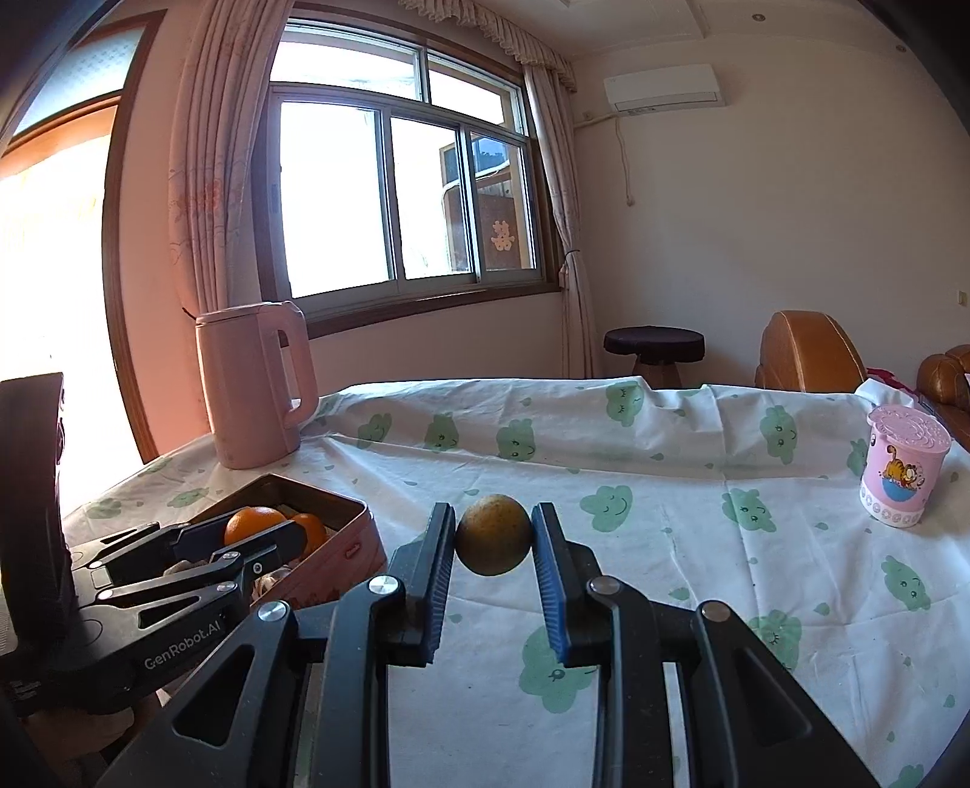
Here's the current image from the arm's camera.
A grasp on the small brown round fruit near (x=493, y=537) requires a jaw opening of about 3cm.
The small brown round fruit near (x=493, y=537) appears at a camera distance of 11cm.
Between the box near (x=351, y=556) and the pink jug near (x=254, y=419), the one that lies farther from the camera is the pink jug.
